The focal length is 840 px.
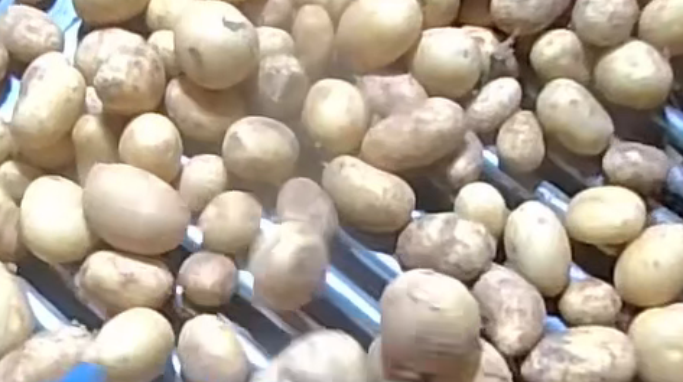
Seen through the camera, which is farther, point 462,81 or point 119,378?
point 462,81

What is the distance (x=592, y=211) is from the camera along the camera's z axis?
1.574 feet

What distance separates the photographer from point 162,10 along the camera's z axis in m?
0.515

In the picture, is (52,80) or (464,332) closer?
(464,332)

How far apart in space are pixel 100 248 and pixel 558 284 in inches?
9.79

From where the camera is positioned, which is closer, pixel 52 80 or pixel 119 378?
pixel 119 378

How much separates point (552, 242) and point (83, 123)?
10.49 inches

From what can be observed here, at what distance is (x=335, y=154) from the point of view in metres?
0.487

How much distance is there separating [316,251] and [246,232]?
0.045 m

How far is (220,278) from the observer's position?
445mm

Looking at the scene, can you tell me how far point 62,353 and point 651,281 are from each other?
0.308 m

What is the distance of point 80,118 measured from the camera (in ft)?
1.533

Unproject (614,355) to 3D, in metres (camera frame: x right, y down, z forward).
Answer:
(0.131, 0.079, 0.433)

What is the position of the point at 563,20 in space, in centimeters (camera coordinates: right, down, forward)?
(13.4, -10.4, 52.3)

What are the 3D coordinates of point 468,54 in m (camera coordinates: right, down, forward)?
(0.073, -0.080, 0.493)

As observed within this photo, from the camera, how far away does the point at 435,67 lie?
49.7 cm

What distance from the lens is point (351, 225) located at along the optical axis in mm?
478

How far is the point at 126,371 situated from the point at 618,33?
13.17 inches

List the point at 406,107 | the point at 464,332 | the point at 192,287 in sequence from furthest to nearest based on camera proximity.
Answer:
the point at 406,107 > the point at 192,287 > the point at 464,332

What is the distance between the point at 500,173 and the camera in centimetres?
51.8

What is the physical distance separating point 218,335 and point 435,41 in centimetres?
21.2

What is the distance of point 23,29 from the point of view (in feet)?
1.619

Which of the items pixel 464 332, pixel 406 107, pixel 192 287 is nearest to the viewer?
pixel 464 332
